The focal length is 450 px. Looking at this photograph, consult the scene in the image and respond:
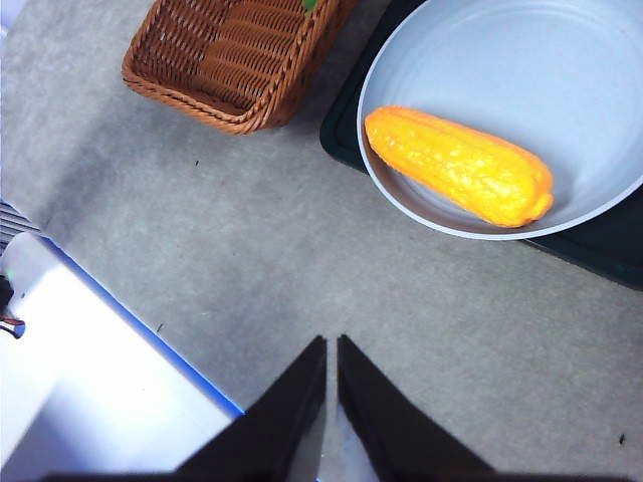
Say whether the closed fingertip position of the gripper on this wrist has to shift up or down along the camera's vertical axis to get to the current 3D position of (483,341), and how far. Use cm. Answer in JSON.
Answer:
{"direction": "down", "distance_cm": 3.5}

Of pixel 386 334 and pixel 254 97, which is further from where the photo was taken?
pixel 254 97

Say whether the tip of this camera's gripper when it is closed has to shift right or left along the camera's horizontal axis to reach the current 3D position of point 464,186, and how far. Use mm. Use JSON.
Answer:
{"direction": "right", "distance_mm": 80}

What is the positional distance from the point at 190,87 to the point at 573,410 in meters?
0.416

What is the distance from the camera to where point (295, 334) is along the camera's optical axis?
340mm

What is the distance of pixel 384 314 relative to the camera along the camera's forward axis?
0.316 m

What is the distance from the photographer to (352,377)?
0.094 meters

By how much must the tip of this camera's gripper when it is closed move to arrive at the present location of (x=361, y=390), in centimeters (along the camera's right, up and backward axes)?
(0.5, 0.0, 3.5)

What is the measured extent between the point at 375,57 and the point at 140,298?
29.6 cm

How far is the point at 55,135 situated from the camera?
0.546 meters

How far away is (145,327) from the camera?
0.405m

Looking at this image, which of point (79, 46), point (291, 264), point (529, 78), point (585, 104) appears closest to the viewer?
point (585, 104)

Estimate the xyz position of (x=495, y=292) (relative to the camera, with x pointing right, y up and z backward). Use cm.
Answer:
(10.6, -3.4, -29.0)

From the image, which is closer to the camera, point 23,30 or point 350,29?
point 350,29

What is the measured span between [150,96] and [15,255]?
0.272 m

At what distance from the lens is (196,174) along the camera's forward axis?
0.429m

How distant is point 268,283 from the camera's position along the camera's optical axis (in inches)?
14.27

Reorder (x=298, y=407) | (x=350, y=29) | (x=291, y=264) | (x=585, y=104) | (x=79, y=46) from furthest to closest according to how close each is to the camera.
(x=79, y=46), (x=350, y=29), (x=291, y=264), (x=585, y=104), (x=298, y=407)

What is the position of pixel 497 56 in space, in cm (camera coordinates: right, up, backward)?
(12.0, 13.0, -32.4)

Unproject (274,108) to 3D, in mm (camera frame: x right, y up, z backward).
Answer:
(-40, 96, -334)

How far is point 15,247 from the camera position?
1.697 ft

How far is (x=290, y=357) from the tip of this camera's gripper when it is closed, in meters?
0.224

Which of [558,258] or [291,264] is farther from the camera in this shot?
[291,264]

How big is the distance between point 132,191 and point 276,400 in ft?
1.408

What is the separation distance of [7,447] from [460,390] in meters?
0.438

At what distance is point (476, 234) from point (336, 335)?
0.123 metres

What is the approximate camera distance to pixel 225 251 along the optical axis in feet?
1.278
